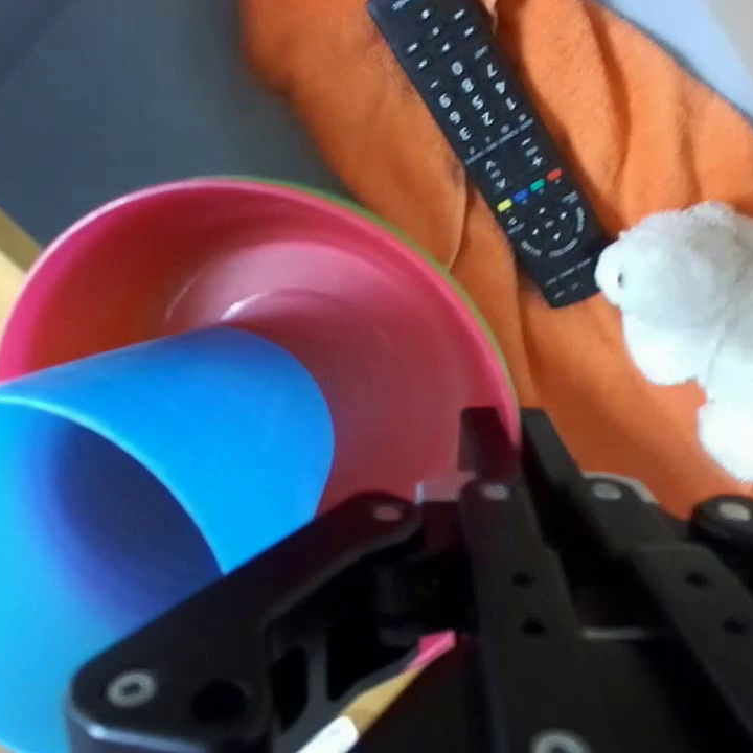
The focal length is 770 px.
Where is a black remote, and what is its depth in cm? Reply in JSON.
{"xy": [437, 32], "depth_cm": 40.7}
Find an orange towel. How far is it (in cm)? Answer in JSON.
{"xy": [661, 147], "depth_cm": 44.2}
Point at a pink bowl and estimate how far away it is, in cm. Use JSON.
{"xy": [247, 254], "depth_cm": 18.7}
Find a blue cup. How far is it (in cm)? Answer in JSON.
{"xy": [89, 484], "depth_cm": 18.0}
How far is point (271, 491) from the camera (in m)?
0.148
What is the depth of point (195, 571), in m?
0.187
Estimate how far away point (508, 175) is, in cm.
43.9
